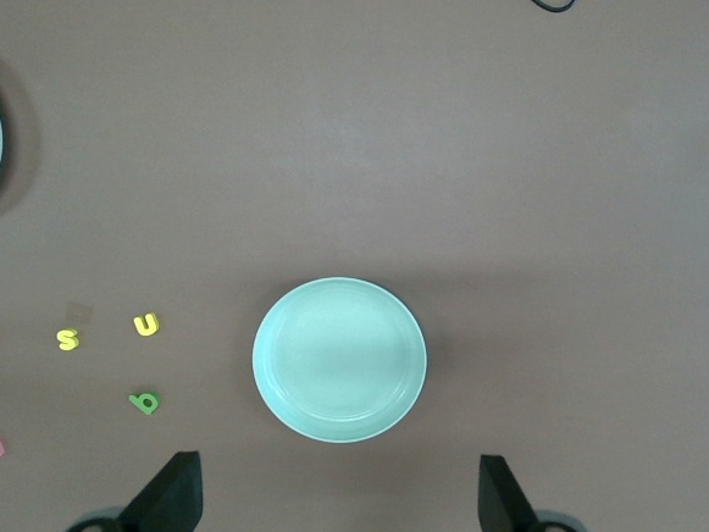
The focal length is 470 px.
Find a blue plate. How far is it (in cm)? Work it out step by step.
Position in the image: (339, 359)
Edge pixels: (262, 321), (416, 398)
Apparent size = √((416 − 262)² + (398 − 321)²) = 172 px
Real size ≈ 19.8 cm
Distance from the camera = focal length × real size / apparent size = 470 × 19.8 / 172 = 54.1 cm
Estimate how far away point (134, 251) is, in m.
0.542
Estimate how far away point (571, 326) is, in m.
0.558
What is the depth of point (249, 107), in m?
0.512
